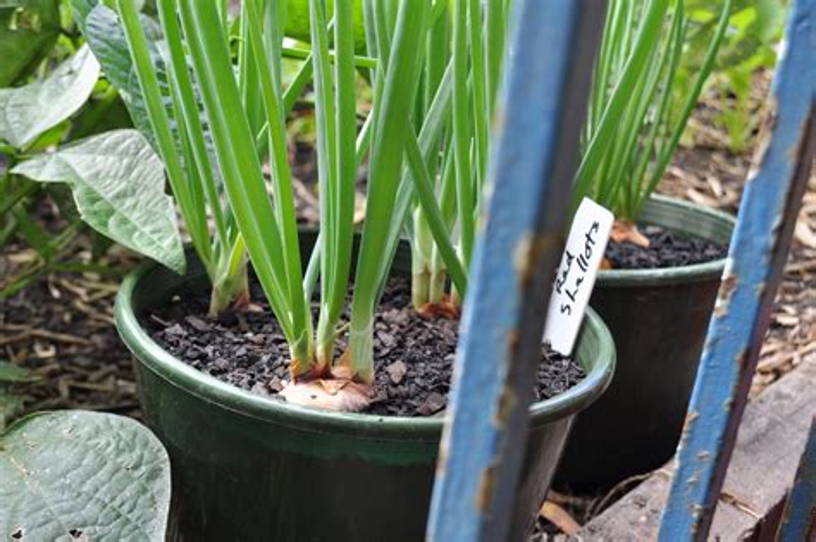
From the camera's point of view, is the green plastic pot located at column 648, row 355 or the pot rim located at column 334, row 418 farther away?
A: the pot rim
B: the green plastic pot

B

Before the grasp: does the white plant label located at column 577, row 274 fit within a 0.92 centimeters grip aperture?
A: Yes
B: No

B

Tell me the distance from the viewpoint to the white plant label located at column 577, row 274.
A: 92.3 centimeters
B: 150.6 centimeters

A

The pot rim located at column 334, row 418 is how far from the white plant label located at column 577, row 274?
A: 18.6 centimeters
B: 31.6 centimeters

A

